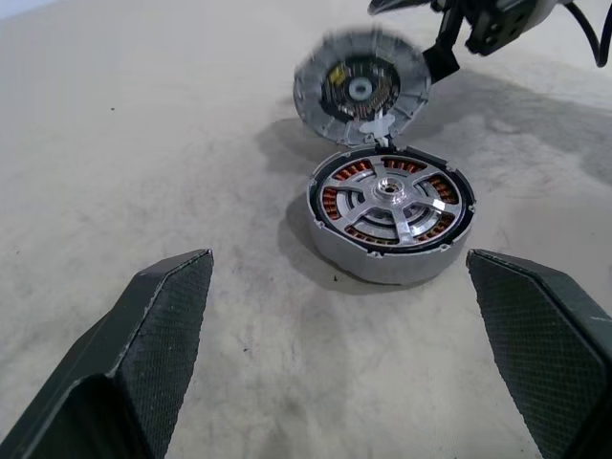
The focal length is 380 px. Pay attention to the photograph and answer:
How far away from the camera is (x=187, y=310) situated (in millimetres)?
87

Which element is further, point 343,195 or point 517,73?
point 517,73

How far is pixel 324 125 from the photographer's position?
0.245m

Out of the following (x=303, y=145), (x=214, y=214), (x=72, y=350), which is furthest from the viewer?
(x=303, y=145)

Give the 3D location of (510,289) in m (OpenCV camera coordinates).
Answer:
(0.046, 0.013, 0.083)

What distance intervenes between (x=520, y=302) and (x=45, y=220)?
27.6 cm

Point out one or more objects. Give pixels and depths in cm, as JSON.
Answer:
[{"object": "spoked rotor", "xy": [392, 197], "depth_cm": 20.2}, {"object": "lid", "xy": [361, 86], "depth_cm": 24.3}]

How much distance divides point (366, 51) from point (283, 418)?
0.716ft

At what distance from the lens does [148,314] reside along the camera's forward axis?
67 mm

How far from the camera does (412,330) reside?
17.7 cm

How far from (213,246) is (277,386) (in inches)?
3.69

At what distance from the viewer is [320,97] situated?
0.808 ft

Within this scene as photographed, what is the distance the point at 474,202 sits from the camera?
19.7 centimetres

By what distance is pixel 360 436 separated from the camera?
146 millimetres

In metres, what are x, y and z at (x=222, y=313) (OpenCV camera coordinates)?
(-0.043, 0.041, 0.190)

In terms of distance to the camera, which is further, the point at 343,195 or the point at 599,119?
the point at 599,119

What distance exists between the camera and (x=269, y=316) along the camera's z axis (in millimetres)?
187
